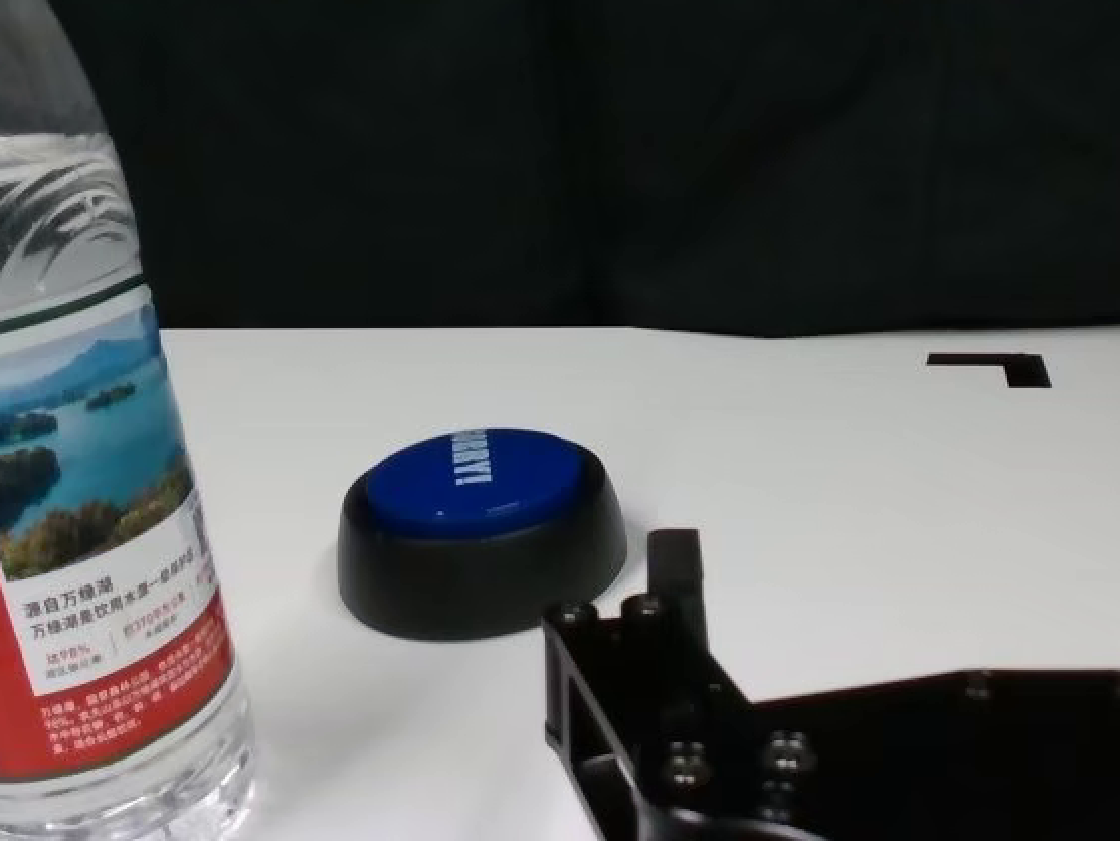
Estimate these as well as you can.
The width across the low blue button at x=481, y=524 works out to 8.4 cm.
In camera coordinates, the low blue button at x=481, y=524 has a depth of 33.2 cm.
